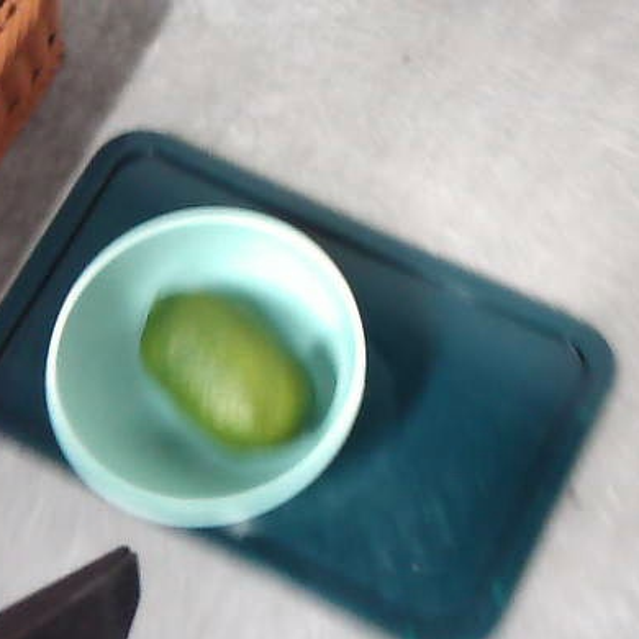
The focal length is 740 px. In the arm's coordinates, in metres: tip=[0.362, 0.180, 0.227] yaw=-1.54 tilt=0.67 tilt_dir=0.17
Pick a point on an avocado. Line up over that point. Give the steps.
Avocado: pixel (226, 367)
Going straight down, the gripper lands at: (455, 593)
Gap right in the picture ~ -0.085 m
Gap up in the picture ~ 0.082 m
Picture right, in the arm's axes = (cos(yaw), sin(yaw)) = (cos(-1.54), sin(-1.54)) = (0.031, -1.000)
Picture up, in the arm's axes = (-sin(yaw), cos(yaw)) = (1.000, 0.031)
Move = gap right * picture right + gap up * picture up = -0.085 * (0.031, -1.000) + 0.082 * (1.000, 0.031) = (0.079, 0.088) m
Goal = tip + move = (0.362, 0.180) + (0.079, 0.088) = (0.441, 0.268) m
Distance to move = sqrt(0.079**2 + 0.088**2) = 0.118 m
Lined up before the move (within 0.02 m)? 0.118 >= 0.02, so no
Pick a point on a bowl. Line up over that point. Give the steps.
Bowl: pixel (102, 441)
Going straight down, the gripper lands at: (455, 593)
Gap right in the picture ~ -0.132 m
Gap up in the picture ~ 0.054 m
Picture right, in the arm's axes = (cos(yaw), sin(yaw)) = (cos(-1.54), sin(-1.54)) = (0.031, -1.000)
Picture up, in the arm's axes = (-sin(yaw), cos(yaw)) = (1.000, 0.031)
Move = gap right * picture right + gap up * picture up = -0.132 * (0.031, -1.000) + 0.054 * (1.000, 0.031) = (0.050, 0.134) m
Goal = tip + move = (0.362, 0.180) + (0.050, 0.134) = (0.412, 0.314) m
Distance to move = sqrt(0.050**2 + 0.134**2) = 0.143 m
Lined up before the move (within 0.02 m)? 0.143 >= 0.02, so no
